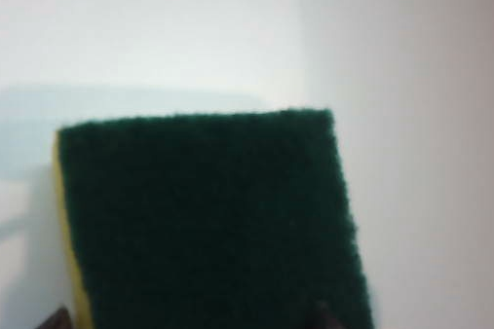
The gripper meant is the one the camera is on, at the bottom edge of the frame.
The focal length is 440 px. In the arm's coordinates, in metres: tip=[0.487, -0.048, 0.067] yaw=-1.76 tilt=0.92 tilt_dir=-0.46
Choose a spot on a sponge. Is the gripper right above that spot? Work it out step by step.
Sponge: pixel (212, 244)
Where the gripper would land: (192, 325)
Error right in the picture ~ 0.002 m
Error up in the picture ~ 0.017 m
Picture right, in the arm's axes = (cos(yaw), sin(yaw)) = (cos(-1.76), sin(-1.76)) = (-0.188, -0.982)
Picture up, in the arm's axes = (-sin(yaw), cos(yaw)) = (0.982, -0.188)
Move = error right * picture right + error up * picture up = 0.002 * (-0.188, -0.982) + 0.017 * (0.982, -0.188) = (0.016, -0.005) m
New position = tip + move = (0.487, -0.048) + (0.016, -0.005) = (0.503, -0.053) m
Length of the move = sqrt(0.016**2 + (-0.005)**2) = 0.017 m
Lined up (within 0.02 m)? 0.017 < 0.02, so yes
